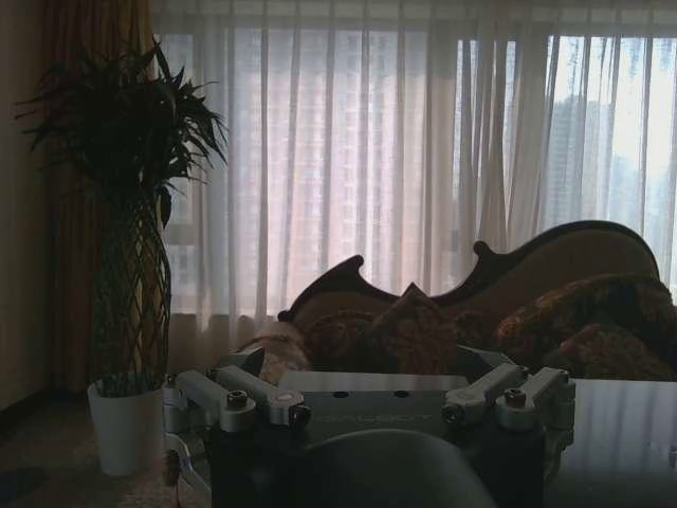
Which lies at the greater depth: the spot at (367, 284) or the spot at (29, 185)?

the spot at (29, 185)

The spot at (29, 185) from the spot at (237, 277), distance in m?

1.19 m

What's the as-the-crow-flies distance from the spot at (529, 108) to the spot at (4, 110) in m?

2.79 m

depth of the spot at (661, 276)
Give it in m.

2.49 m

